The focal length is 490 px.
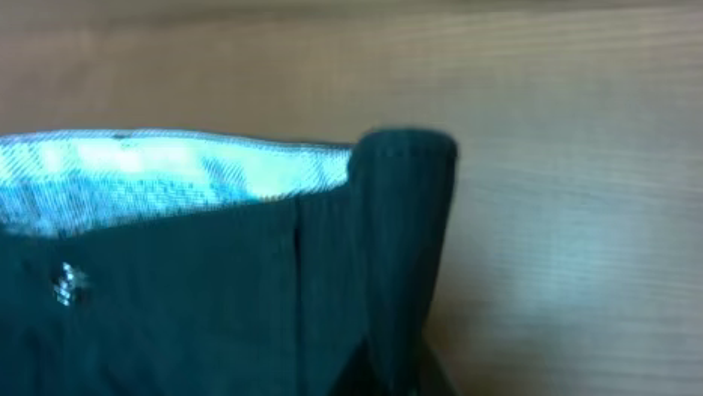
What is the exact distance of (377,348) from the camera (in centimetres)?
8.5

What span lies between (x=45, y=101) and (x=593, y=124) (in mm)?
587

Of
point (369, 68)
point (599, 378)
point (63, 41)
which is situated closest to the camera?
point (599, 378)

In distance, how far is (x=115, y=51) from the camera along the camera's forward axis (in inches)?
22.47

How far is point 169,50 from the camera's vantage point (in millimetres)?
542

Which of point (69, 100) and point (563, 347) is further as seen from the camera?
point (69, 100)

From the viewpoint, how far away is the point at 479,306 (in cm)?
36.4

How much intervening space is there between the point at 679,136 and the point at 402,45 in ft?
0.792

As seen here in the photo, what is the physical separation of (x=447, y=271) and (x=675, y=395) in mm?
172

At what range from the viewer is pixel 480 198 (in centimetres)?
38.4

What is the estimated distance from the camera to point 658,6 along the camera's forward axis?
14.67 inches

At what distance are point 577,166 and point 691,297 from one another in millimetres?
120

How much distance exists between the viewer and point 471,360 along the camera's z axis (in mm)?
357

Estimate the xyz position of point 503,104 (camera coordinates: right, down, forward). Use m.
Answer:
(0.127, -0.078, 0.396)

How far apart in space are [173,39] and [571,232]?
1.480 ft

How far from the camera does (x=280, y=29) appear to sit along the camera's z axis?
49.7 centimetres

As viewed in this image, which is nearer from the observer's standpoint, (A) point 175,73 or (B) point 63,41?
(A) point 175,73

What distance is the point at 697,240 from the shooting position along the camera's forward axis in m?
0.324

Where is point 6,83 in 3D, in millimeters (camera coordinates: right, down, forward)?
(-415, -139, 620)

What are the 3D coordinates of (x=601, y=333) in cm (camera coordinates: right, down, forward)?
(17.6, 9.6, 33.1)

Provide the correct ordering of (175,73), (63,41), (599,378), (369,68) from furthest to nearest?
(63,41) > (175,73) > (369,68) > (599,378)

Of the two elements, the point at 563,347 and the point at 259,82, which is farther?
the point at 259,82

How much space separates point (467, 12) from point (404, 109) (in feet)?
0.351
